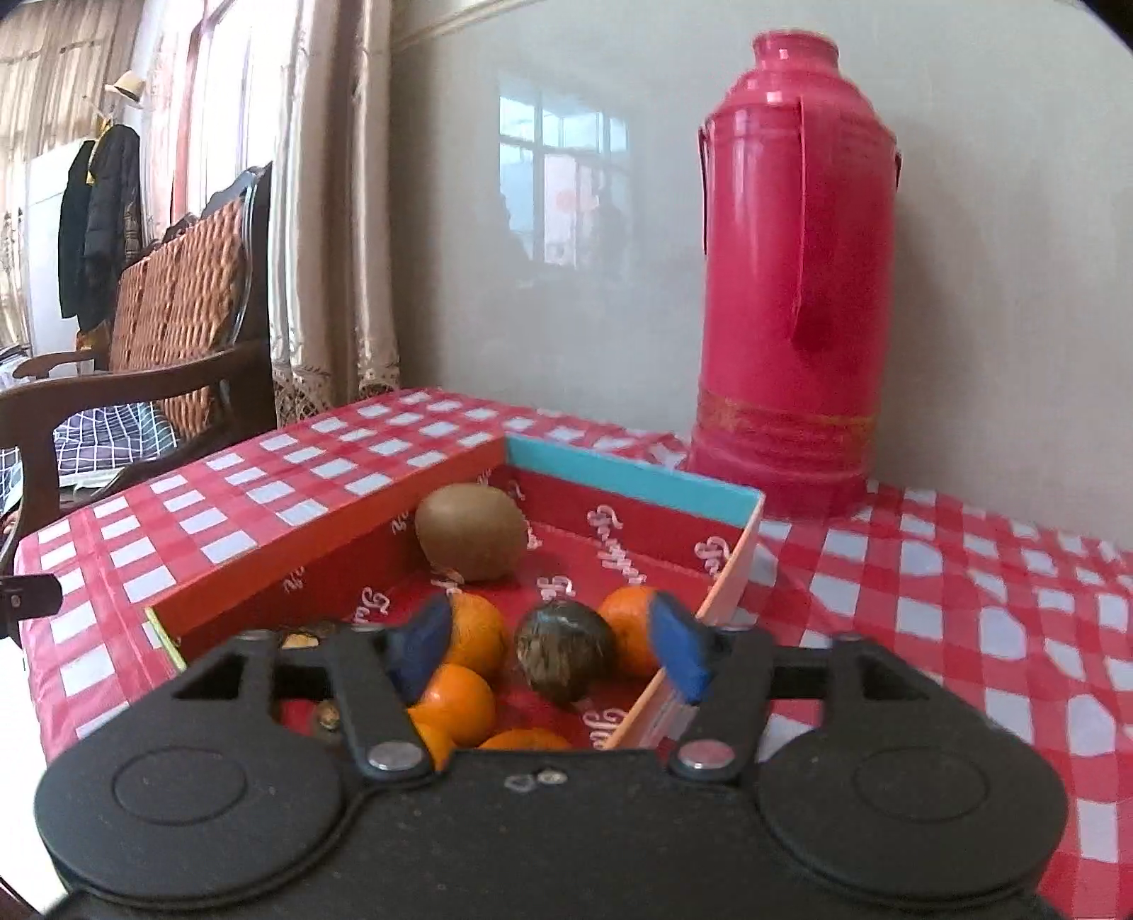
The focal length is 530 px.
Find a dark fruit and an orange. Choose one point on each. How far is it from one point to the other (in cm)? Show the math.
Dark fruit: pixel (564, 647), depth ≈ 18.3 cm
Orange: pixel (627, 608), depth ≈ 20.6 cm
Offset in the image plane ≈ 2.7 cm
Depth offset = 20.6 - 18.3 = 2.3 cm
Straight-line distance = √(offset in the image plane² + depth offset²) = √(2.7² + 2.3²) = 3.5 cm
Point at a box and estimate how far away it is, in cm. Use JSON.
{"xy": [607, 522], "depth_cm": 30.8}
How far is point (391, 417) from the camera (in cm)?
55.5
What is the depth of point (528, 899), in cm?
3.6
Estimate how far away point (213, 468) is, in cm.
42.1
